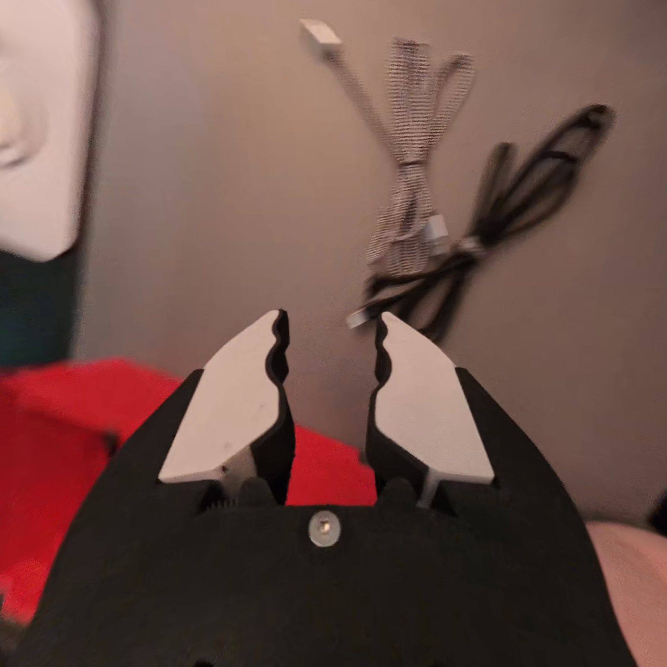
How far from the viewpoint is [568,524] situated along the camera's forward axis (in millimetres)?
54

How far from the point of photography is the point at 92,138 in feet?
0.82

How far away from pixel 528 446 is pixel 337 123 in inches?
10.00

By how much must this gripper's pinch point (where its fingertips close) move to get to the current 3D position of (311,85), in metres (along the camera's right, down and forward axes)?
(-0.017, -0.186, 0.077)

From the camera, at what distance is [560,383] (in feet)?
0.79

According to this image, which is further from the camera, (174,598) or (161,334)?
(161,334)

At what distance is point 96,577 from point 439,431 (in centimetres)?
7.3

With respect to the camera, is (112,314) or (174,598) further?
(112,314)

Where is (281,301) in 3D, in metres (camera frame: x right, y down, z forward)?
(-0.048, -0.030, 0.259)

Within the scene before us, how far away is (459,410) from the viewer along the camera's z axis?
7.7 centimetres

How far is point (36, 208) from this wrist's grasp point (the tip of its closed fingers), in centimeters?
32.8

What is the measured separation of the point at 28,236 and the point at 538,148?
458 millimetres

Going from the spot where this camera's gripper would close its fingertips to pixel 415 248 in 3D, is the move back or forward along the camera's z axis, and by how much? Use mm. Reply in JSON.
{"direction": "forward", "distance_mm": 92}

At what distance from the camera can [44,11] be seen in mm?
230

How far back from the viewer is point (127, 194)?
25.7 cm

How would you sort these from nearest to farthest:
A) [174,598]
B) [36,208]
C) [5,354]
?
[174,598]
[36,208]
[5,354]

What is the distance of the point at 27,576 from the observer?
0.828ft

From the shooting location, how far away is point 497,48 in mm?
201

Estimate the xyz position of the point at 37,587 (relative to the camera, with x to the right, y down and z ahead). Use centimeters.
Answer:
(-26.3, 22.5, 24.9)

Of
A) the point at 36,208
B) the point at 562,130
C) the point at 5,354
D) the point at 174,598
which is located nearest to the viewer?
the point at 174,598

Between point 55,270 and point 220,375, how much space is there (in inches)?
12.60

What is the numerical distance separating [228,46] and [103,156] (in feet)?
0.47

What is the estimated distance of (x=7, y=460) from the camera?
225mm

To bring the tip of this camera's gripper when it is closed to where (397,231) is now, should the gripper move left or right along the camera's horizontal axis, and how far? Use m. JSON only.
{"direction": "right", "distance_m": 0.054}

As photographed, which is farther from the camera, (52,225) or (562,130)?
(52,225)

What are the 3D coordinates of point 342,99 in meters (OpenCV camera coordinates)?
(0.007, -0.184, 0.220)

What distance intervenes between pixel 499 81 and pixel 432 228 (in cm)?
11.1
